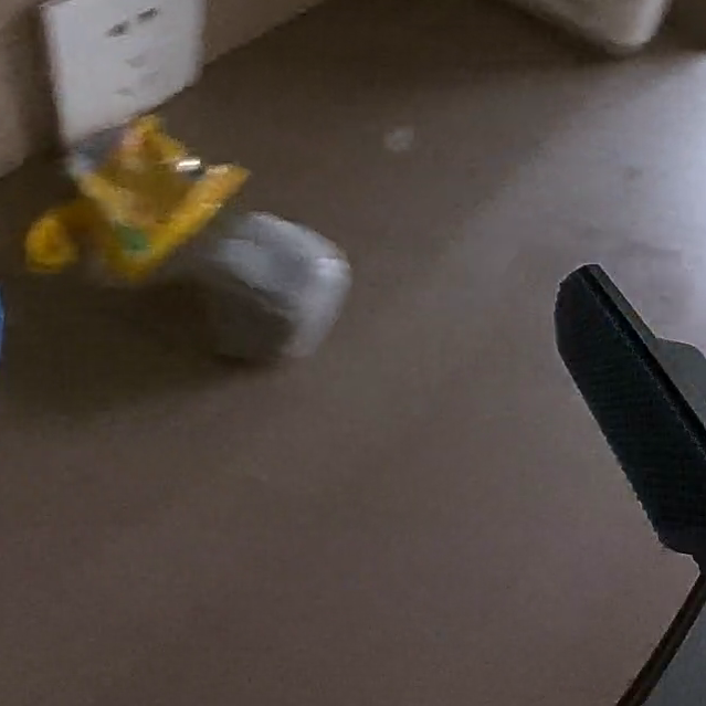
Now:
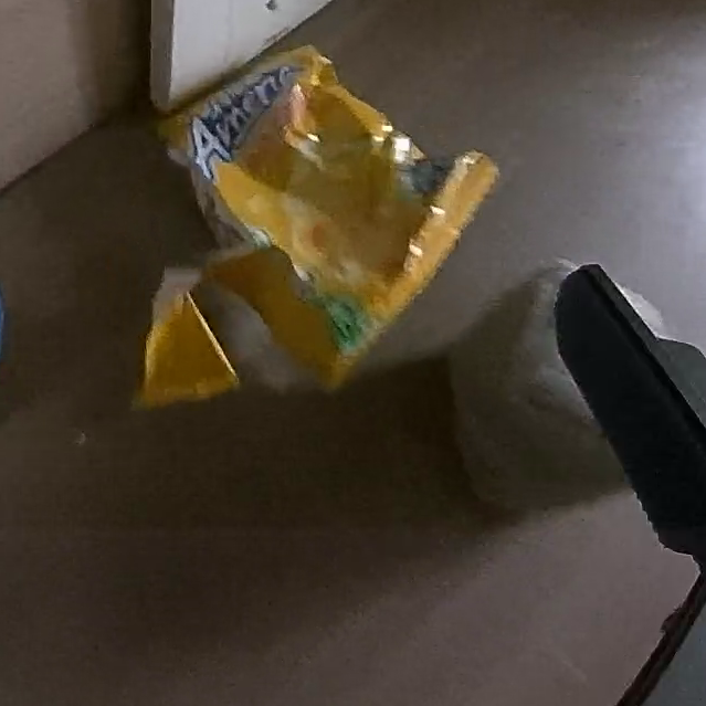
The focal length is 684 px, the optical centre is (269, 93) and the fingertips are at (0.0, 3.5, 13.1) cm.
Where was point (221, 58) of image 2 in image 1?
[98, 120]
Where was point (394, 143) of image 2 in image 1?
[183, 161]
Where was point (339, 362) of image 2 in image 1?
[134, 268]
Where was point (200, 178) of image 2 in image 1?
[83, 182]
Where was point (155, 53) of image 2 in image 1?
[58, 117]
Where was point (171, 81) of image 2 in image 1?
[68, 132]
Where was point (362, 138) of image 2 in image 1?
[161, 159]
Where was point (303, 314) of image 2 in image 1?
[120, 245]
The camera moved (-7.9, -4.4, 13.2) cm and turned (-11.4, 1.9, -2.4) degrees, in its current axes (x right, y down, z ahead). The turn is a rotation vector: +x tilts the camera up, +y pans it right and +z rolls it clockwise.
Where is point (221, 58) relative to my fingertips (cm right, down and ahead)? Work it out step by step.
Match in image 1: (98, 120)
Lens distortion: small
Corrected for the turn = (98, 120) rotated by (11.4, -1.9, 2.4) degrees = (73, -25)
Shift in x = 73 - 221 = -148 px
Pixels from centre = 73 - 269 = -196 px
Depth = (focal length * move right - pixels from centre * move ahead) / shift = (684 * (-7.9) - (-196) * 13.2) / (-148) = (-5403.6 - (-2587.2)) / (-148) = -2816.4 / (-148) = 19.0 cm
Right of the camera = (x - centre x) * depth / focal length = (221 - 269) * 19.0 / 684 = -1.3 cm
Down from the camera = (y - centre y) * depth / focal length = (58 - 93) * 19.0 / 684 = -1.0 cm
From the fingertips = (right, down, depth) - fingertips = (-1.3, -1.0, 19.0) - (0.0, 3.5, 13.1) = (-1.3, -4.5, 5.9) cm
If I closed now, would that point be between the fingertips? no
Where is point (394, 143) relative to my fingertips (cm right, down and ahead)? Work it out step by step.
Match in image 1: (183, 161)
Lens distortion: small
Corrected for the turn = (183, 161) rotated by (11.4, -1.9, 2.4) degrees = (160, 20)
Shift in x = 160 - 394 = -234 px
Pixels from centre = 160 - 269 = -109 px
Depth = (focal length * move right - pixels from centre * move ahead) / shift = (684 * (-7.9) - (-109) * 13.2) / (-234) = (-5403.6 - (-1438.8)) / (-234) = -3964.8 / (-234) = 16.9 cm
Right of the camera = (x - centre x) * depth / focal length = (394 - 269) * 16.9 / 684 = 3.1 cm
Down from the camera = (y - centre y) * depth / focal length = (143 - 93) * 16.9 / 684 = 1.2 cm
From the fingertips = (right, down, depth) - fingertips = (3.1, 1.2, 16.9) - (0.0, 3.5, 13.1) = (3.1, -2.3, 3.8) cm
If I closed now, would that point be between the fingertips? no
